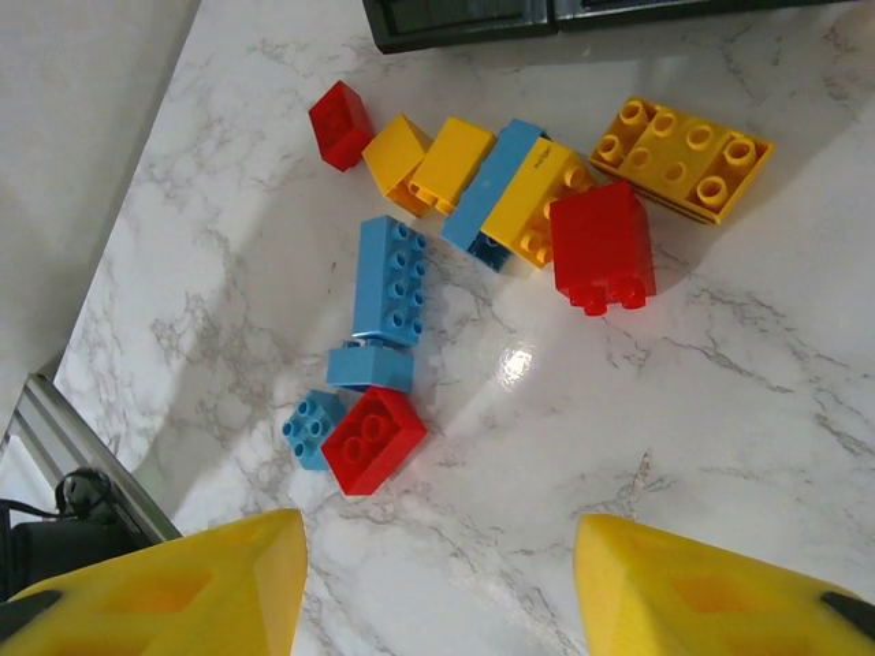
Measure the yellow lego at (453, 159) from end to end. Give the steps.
Actual span ≈ 4.4 cm
Endpoints: (426, 204), (474, 126)
Span in the image = √((474 - 426)² + (204 - 126)²) = 92 px
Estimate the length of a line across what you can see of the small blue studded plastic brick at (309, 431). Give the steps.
Actual span ≈ 4.0 cm
Endpoints: (300, 463), (322, 392)
Span in the image = √((322 - 300)² + (463 - 392)²) = 74 px
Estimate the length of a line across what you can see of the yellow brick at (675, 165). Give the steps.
Actual span ≈ 3.4 cm
Endpoints: (658, 202), (698, 118)
Span in the image = √((698 - 658)² + (202 - 118)²) = 93 px
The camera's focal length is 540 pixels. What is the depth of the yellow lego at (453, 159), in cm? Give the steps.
Depth = focal length · actual span / span in the image = 540 · 4.4 / 92 = 25.8 cm
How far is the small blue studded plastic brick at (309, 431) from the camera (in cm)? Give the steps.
Depth = focal length · actual span / span in the image = 540 · 4.0 / 74 = 29.2 cm
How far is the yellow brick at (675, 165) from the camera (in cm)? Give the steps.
Depth = focal length · actual span / span in the image = 540 · 3.4 / 93 = 19.7 cm
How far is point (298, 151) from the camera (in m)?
0.397
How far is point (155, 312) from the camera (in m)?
0.469
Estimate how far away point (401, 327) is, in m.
0.270
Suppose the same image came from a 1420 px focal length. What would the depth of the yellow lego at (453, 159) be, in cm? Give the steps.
Depth = focal length · actual span / span in the image = 1420 · 4.4 / 92 = 67.9 cm
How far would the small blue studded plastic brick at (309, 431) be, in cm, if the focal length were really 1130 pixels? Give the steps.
Depth = focal length · actual span / span in the image = 1130 · 4.0 / 74 = 61.1 cm
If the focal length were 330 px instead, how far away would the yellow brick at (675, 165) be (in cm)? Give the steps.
Depth = focal length · actual span / span in the image = 330 · 3.4 / 93 = 12.1 cm
